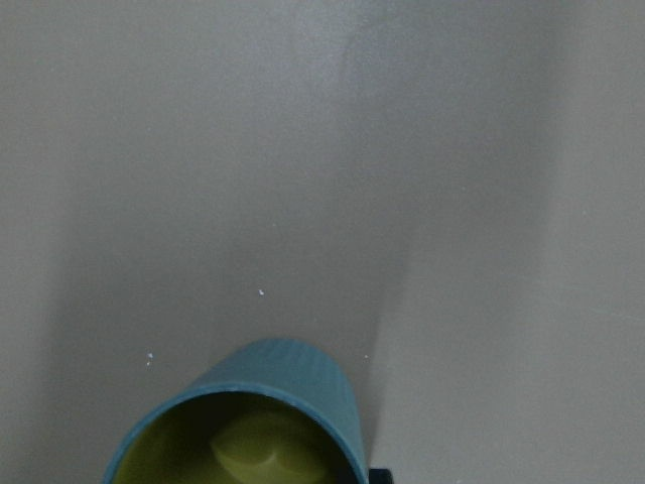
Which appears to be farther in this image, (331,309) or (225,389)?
(331,309)

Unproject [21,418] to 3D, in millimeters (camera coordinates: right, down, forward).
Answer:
(-150, 89, 230)

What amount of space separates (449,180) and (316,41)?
0.309 ft

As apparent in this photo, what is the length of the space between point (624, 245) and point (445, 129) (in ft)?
0.34

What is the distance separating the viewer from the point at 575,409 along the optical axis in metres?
0.23

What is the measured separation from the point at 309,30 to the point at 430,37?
5.9cm

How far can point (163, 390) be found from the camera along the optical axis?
230mm

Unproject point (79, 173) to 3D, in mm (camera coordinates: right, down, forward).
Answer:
(-120, -33, 228)

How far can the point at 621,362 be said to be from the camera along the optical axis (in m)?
0.23

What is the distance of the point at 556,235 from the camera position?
22.9 cm

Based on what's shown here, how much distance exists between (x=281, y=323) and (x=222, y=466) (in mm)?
70

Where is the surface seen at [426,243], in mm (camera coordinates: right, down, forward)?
(51, 1, 229)

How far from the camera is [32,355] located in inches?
9.04

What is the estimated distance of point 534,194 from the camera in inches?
9.00

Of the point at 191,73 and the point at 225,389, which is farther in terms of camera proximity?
the point at 191,73

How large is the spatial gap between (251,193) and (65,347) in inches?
4.70

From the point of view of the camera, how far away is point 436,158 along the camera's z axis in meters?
0.23

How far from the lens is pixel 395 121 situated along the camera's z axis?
0.23m

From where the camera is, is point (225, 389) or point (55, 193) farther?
point (55, 193)

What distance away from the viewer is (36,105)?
8.98 inches

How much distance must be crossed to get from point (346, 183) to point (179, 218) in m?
0.08
